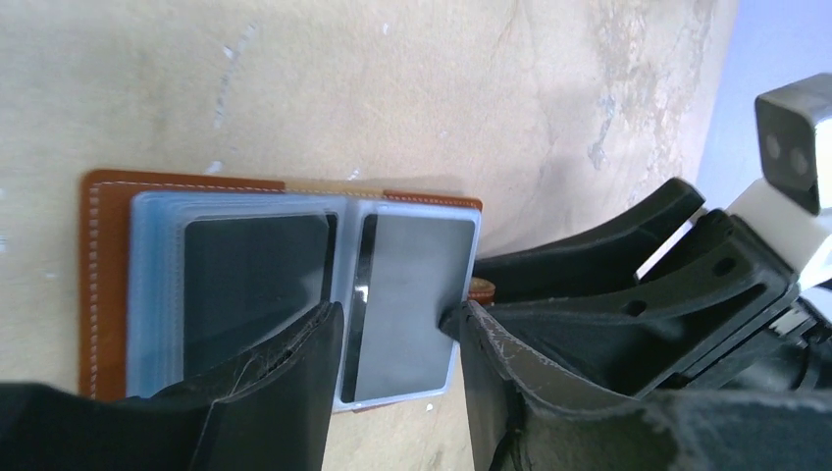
What advance is still needed to bring the fingertips level with the brown card holder at [111, 186]?

0.5 centimeters

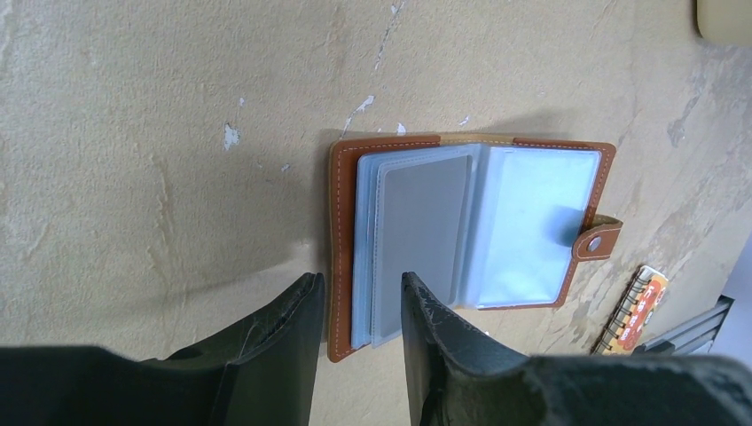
What advance is still needed to bring the fingertips level with the wallet at [463, 209]?

5.0 centimeters

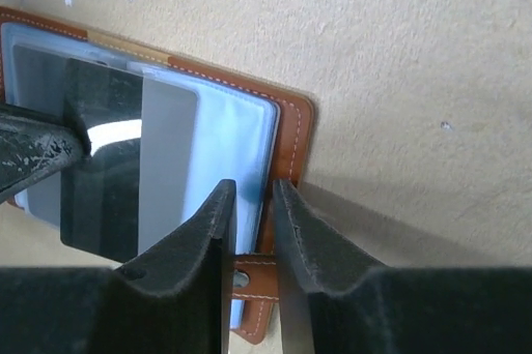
What advance is still needed to bring the fingertips level with the card holder at [295, 106]?

1.7 centimeters

